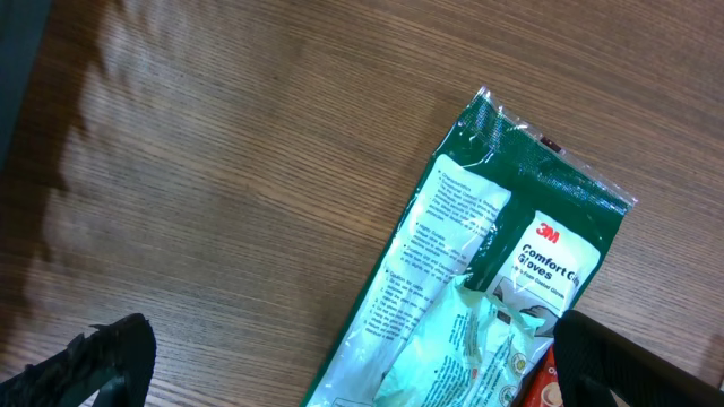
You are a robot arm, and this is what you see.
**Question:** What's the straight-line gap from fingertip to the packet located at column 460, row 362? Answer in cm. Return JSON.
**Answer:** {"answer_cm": 12.9}

